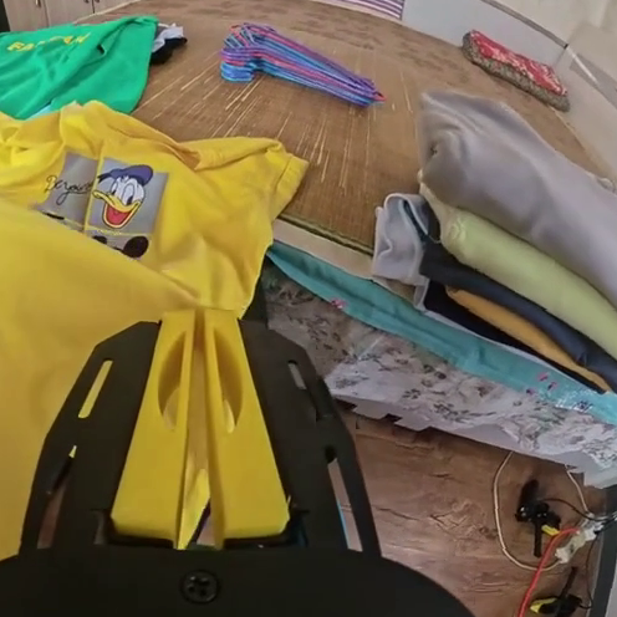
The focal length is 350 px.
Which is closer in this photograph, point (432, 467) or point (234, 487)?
point (234, 487)

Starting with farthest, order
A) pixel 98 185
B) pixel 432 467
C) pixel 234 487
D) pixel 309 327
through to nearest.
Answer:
pixel 432 467 → pixel 309 327 → pixel 98 185 → pixel 234 487

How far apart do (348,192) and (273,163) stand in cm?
14.5

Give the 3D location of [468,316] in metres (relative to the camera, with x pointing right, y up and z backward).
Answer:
(0.236, -0.011, -0.498)

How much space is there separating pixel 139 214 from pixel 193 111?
359 millimetres

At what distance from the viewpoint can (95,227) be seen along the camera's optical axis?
421 mm

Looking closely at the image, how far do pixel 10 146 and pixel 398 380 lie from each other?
2.873ft

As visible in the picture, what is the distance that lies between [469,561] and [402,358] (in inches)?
36.21

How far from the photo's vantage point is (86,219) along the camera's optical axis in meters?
0.424

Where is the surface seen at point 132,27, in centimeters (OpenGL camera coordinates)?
(-43.4, 82.0, -71.7)

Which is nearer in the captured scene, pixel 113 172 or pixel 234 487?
pixel 234 487

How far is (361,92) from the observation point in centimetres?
81.0

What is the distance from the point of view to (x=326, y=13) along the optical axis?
1.762 metres

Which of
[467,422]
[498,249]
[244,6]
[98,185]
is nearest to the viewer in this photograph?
[498,249]

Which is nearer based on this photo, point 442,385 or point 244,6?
point 442,385

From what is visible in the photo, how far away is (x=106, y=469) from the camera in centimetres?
5.7

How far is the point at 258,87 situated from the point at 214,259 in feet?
2.133

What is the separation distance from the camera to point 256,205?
0.466 metres

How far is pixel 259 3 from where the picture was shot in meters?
1.661

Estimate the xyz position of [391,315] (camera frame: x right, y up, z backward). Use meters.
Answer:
(0.130, -0.010, -0.547)

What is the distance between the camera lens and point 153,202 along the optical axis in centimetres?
46.1

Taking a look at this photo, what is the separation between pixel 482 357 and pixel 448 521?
2.561 ft

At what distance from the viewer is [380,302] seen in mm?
536
